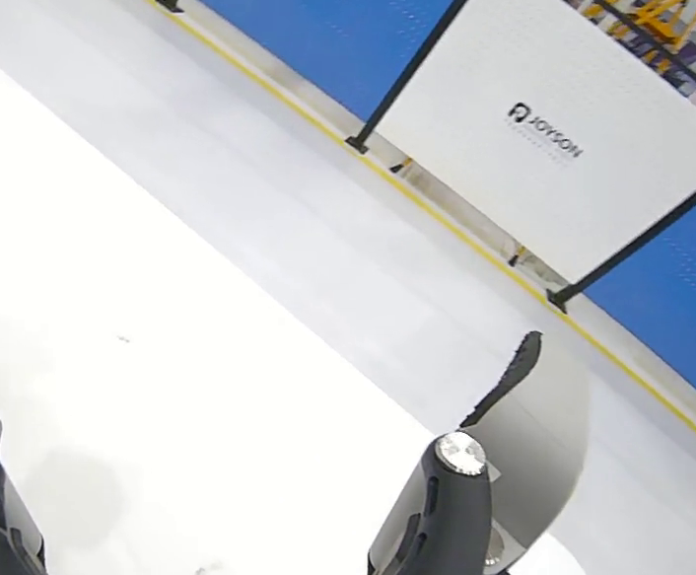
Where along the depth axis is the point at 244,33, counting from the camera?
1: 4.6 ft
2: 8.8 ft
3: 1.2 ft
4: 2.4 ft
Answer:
2
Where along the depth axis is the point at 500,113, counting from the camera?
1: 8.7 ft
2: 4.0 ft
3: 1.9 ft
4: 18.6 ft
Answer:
1
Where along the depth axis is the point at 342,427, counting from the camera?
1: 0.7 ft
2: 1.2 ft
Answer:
2
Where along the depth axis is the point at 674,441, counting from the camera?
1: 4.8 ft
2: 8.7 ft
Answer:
2
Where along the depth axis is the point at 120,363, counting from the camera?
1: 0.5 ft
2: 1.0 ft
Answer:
2
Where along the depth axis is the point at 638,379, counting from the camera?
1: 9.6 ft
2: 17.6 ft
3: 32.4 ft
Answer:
1
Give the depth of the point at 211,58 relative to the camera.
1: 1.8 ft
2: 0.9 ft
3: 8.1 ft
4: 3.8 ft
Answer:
3
